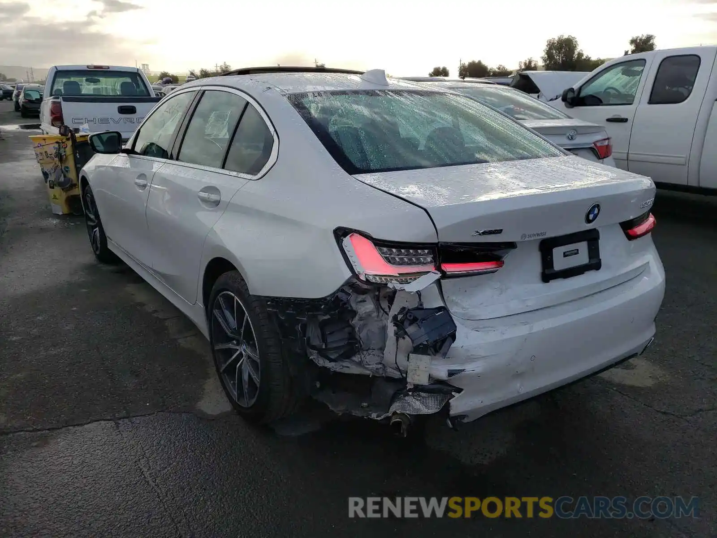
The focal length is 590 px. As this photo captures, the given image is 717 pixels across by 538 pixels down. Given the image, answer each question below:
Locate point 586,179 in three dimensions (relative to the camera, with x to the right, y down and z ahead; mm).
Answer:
(1036, -408, 2670)

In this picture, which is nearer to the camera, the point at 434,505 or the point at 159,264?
the point at 434,505

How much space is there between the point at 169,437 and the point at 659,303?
2519 millimetres

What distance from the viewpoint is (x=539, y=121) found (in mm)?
6152

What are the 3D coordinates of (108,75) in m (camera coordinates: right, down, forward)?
(-4.69, -3.63, 11.02)

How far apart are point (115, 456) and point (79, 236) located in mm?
4786

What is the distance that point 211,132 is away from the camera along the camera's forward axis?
3.46 meters

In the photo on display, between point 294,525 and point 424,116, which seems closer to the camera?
point 294,525

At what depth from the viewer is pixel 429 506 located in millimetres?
2490

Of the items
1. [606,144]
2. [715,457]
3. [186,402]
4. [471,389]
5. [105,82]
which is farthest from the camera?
[105,82]

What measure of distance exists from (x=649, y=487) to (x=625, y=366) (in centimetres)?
121

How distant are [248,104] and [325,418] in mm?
1720

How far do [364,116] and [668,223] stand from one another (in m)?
5.33

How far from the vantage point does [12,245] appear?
6.48 meters

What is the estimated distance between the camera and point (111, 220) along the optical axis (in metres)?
4.89

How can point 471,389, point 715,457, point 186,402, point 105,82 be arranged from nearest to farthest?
1. point 471,389
2. point 715,457
3. point 186,402
4. point 105,82

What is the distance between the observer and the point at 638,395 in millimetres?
3322

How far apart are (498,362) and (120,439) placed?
193 centimetres

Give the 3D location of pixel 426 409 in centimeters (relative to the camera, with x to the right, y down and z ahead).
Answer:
(26, 54, 225)

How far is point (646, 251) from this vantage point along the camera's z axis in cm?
289

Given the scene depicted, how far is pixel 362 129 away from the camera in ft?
9.49

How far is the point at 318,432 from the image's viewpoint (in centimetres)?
298

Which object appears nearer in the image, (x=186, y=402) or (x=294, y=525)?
(x=294, y=525)
